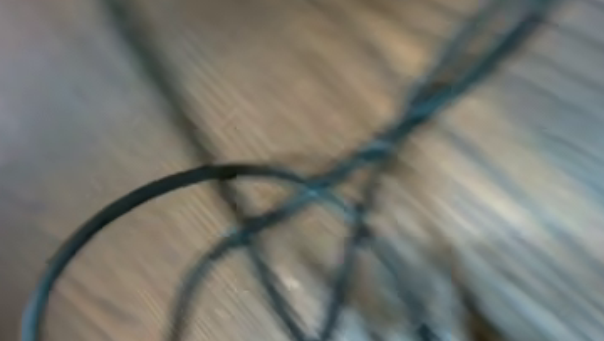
- Which is closer to where the photo was taken from, the spot at pixel (567, 2) or the spot at pixel (326, 31)?
- the spot at pixel (567, 2)
- What's the depth of the spot at pixel (168, 49) in this frame? A rough figure will do.
- Estimated at 0.20 meters.
- the spot at pixel (311, 143) vs the spot at pixel (527, 333), which is further away
- The farther one is the spot at pixel (311, 143).
- I'd like to know the distance between the spot at pixel (567, 2) and the spot at pixel (168, 49). A rough figure will do.
- 0.14 meters or so.
- what is distance of the spot at pixel (259, 172) to the camera
A rough figure will do.
- Close to 0.18 meters.
- Camera distance of the spot at pixel (473, 64)? A rough figure will do.
- That's 0.13 meters.
